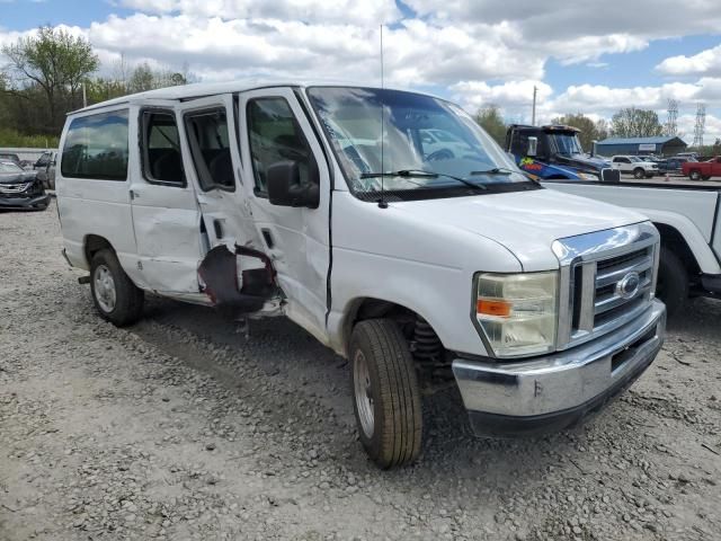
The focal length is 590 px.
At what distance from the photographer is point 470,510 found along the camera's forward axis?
3029 mm

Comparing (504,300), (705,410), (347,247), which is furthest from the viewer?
(705,410)

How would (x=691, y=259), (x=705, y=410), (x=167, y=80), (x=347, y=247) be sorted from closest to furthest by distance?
(x=347, y=247)
(x=705, y=410)
(x=691, y=259)
(x=167, y=80)

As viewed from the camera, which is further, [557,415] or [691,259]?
[691,259]

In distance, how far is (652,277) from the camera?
3564mm

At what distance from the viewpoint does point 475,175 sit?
3826 mm

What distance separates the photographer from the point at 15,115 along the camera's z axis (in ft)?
162

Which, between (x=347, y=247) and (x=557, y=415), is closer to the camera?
(x=557, y=415)

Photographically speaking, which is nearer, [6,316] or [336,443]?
[336,443]

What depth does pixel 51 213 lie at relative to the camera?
53.2ft

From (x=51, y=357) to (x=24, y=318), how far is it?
1.50 meters

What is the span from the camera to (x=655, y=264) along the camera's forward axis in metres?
3.59

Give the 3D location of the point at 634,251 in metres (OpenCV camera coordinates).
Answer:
(1.53, -0.10, 3.26)

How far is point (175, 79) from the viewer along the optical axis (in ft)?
131

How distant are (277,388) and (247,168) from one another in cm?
165

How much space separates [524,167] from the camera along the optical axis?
1297 cm

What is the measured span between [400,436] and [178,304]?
429cm

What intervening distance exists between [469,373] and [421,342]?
54 centimetres

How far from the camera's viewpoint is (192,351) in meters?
5.28

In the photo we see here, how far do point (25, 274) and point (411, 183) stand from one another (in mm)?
7291

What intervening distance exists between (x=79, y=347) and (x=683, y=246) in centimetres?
574

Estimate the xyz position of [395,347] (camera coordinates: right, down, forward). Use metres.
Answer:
(0.19, 0.42, 3.17)

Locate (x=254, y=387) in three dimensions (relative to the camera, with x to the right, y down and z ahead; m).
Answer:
(-0.81, 0.89, 4.48)
